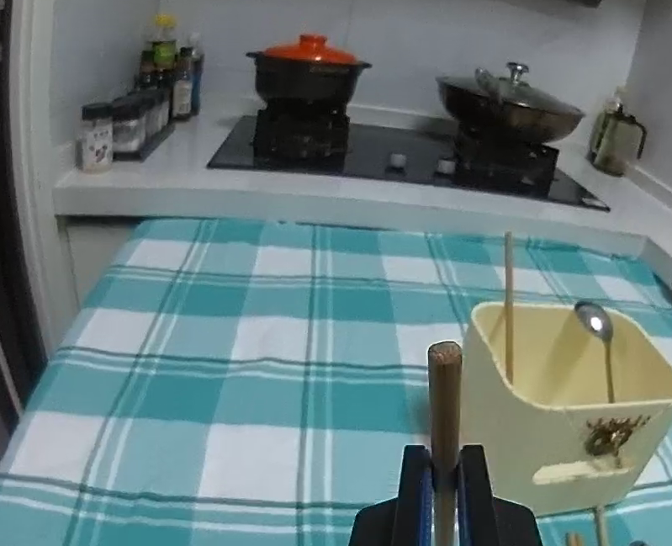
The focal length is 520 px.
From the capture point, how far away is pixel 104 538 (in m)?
0.315

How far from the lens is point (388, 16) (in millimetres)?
1178

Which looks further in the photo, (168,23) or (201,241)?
(168,23)

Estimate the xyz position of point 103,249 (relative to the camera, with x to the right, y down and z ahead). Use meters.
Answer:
(-0.394, -0.047, 0.814)

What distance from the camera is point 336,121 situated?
40.07 inches

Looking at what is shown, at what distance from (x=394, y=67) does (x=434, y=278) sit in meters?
0.756

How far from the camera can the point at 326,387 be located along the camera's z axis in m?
0.485

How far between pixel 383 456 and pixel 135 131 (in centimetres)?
72.5

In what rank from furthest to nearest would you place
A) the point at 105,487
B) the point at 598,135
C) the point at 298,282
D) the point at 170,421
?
1. the point at 598,135
2. the point at 298,282
3. the point at 170,421
4. the point at 105,487

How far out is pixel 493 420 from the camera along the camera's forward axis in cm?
33.3

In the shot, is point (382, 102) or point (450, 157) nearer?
point (450, 157)

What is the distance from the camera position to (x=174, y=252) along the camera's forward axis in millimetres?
697

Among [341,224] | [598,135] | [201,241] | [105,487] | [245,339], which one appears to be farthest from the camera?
[598,135]

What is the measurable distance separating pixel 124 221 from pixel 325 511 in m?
0.608

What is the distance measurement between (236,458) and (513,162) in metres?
0.857

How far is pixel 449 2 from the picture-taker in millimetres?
1160

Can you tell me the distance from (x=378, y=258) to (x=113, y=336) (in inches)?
14.85

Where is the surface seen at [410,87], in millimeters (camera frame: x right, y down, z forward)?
(174, -478, 1272)

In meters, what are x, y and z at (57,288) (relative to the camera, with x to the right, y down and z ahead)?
(-0.476, 0.014, 0.793)

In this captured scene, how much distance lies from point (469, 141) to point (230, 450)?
86.5 centimetres

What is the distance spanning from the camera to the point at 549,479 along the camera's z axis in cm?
33.6

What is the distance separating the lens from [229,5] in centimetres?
114.8
